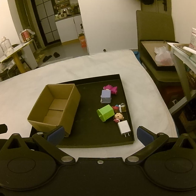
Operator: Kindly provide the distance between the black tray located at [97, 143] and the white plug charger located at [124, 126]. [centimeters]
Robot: Around 10.7 centimeters.
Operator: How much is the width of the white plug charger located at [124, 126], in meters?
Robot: Around 0.036 meters.
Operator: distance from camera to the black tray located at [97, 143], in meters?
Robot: Around 0.356 meters.
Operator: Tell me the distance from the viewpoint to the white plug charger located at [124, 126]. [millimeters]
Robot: Around 374 millimeters.
